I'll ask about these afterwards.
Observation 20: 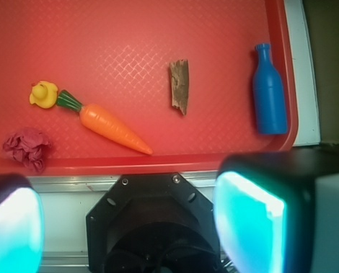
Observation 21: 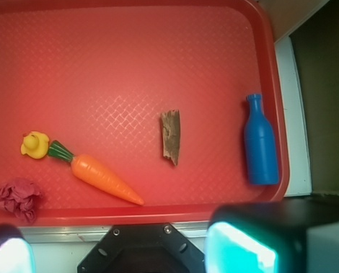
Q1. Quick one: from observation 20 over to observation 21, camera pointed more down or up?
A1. up

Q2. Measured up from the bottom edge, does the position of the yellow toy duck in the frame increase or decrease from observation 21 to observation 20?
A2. increase

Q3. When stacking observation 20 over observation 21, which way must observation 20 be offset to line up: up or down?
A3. down

